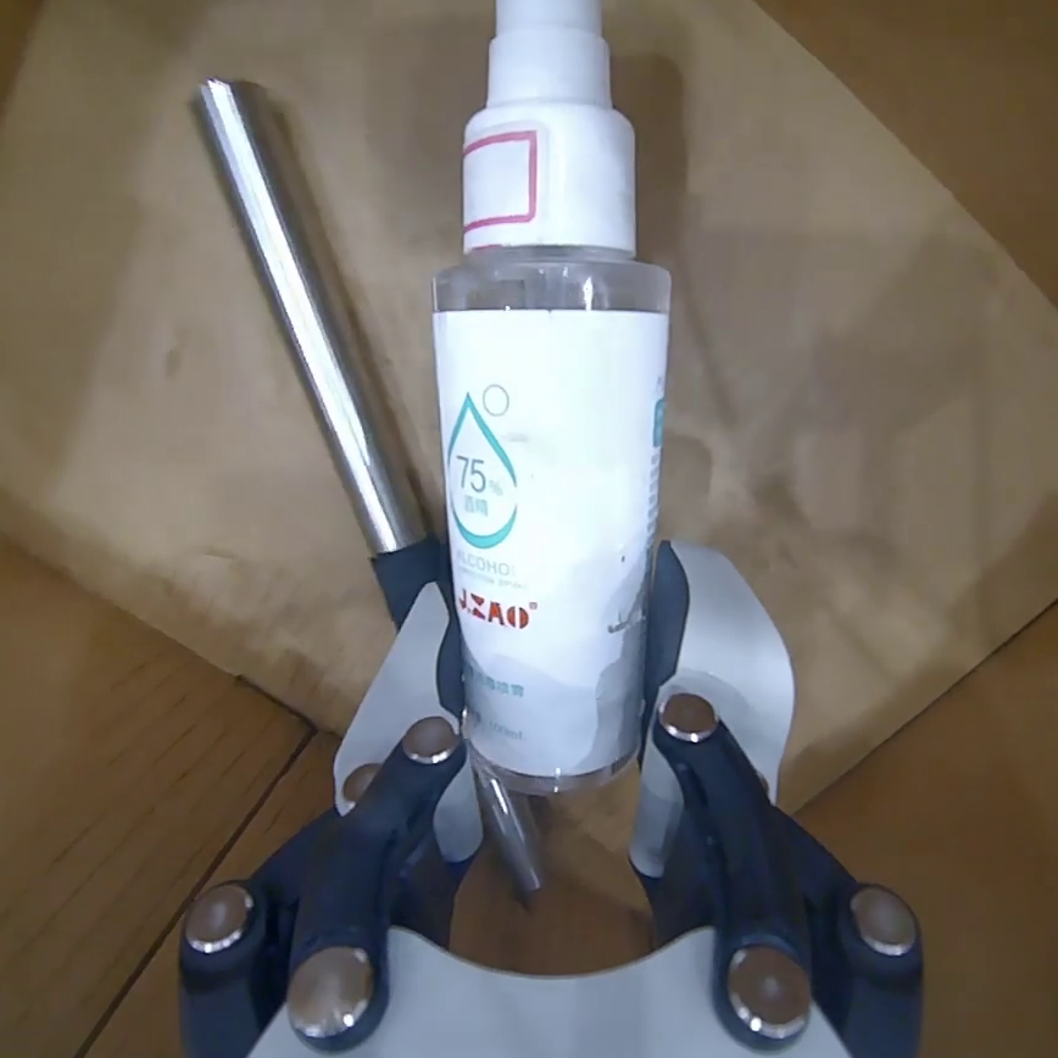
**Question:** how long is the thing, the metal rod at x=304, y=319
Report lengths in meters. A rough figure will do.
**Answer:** Probably 0.11 m.

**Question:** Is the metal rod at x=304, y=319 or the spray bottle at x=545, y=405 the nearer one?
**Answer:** The spray bottle is closer to the camera.

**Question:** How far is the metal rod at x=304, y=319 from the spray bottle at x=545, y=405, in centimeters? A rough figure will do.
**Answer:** 8 cm or so.

